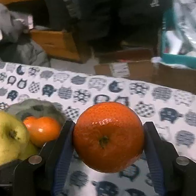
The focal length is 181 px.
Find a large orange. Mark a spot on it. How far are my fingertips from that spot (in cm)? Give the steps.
Where the fingertips would meet: at (110, 131), depth ≈ 12.9 cm
Large orange: at (109, 136), depth ≈ 9.5 cm
Forward = object depth - fingertip depth = 9.5 - 12.9 = -3.4 cm
Right of the fingertips ≈ -0.1 cm
Down from the fingertips ≈ -0.7 cm
Straight-line distance = sqrt(forward^2 + right^2 + down^2) = sqrt((-3.4)^2 + (-0.1)^2 + (-0.7)^2) = 3.5 cm
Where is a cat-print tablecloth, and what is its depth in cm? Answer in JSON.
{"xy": [174, 108], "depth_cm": 35.2}
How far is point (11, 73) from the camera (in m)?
0.52
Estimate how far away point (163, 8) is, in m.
0.58
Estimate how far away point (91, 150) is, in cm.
9.5
